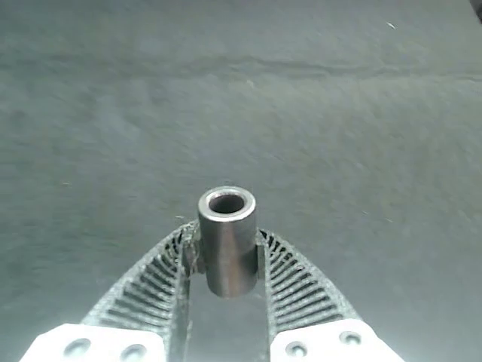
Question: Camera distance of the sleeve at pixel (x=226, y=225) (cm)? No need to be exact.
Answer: 11

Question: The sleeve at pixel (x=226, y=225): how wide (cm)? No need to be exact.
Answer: 2

